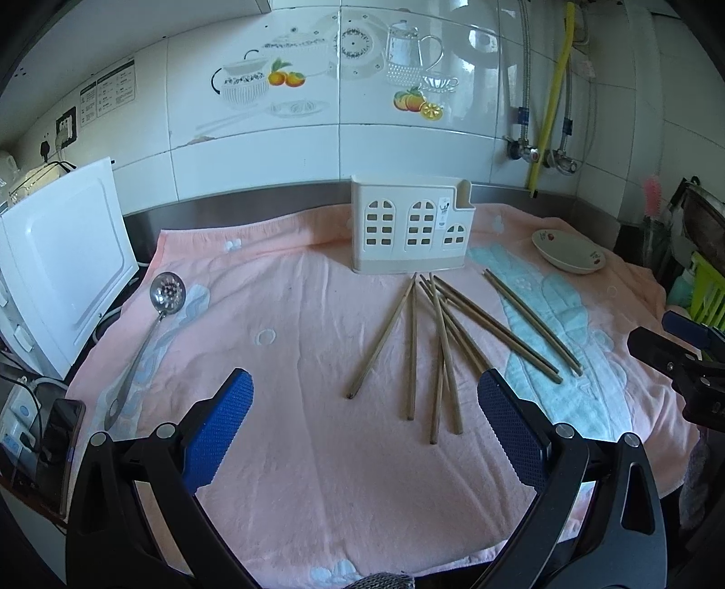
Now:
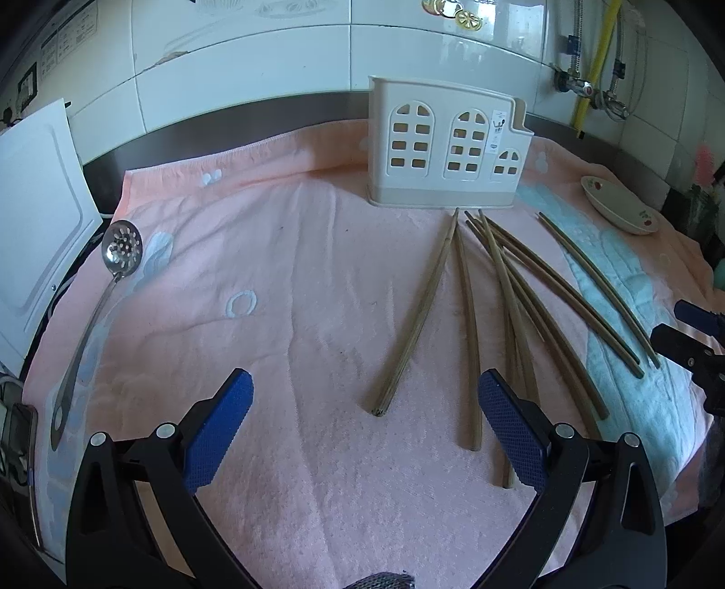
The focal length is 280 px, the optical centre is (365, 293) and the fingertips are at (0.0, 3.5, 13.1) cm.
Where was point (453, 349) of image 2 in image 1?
[399, 364]
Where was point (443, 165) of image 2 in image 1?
[404, 241]
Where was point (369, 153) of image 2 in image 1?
[352, 234]
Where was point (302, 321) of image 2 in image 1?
[305, 347]
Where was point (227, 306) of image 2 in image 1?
[256, 338]
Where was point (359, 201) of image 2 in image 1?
[345, 270]
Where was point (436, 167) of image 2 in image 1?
[398, 244]
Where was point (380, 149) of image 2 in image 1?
[358, 233]
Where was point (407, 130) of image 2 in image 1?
[376, 218]
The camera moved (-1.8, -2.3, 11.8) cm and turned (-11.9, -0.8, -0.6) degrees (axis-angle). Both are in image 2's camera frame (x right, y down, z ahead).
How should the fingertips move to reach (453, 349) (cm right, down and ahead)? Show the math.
Same point in image 1: (399, 364)
Lens distortion: small
With the camera's turn undone = (399, 364) rotated by (11.9, 0.8, 0.6) degrees = (401, 305)
Disparity in x = 401 - 453 = -52 px
Pixels from centre = 401 - 365 = 36 px
Depth = (focal length * move right - pixels from centre * move ahead) / disparity = (280 * (-1.8) - 36 * 11.8) / (-52) = (-504 - 424.8) / (-52) = -928.8 / (-52) = 17.9 cm
Right of the camera ≈ 5.9 cm
Down from the camera ≈ 3.8 cm
Offset = (right, down, depth) - fingertips = (5.9, 3.8, 17.9) - (0.0, 3.5, 13.1) = (5.9, 0.3, 4.8) cm
If I closed now, would that point be between the fingertips? no
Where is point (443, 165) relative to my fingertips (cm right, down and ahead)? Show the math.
Same point in image 1: (404, 241)
Lens distortion: too large to triangulate
Depth ≈ 26.6 cm
Right of the camera ≈ 8.3 cm
Down from the camera ≈ -13.5 cm
Offset = (right, down, depth) - fingertips = (8.3, -13.5, 26.6) - (0.0, 3.5, 13.1) = (8.3, -17.0, 13.5) cm
If I closed now, would that point be between the fingertips? no
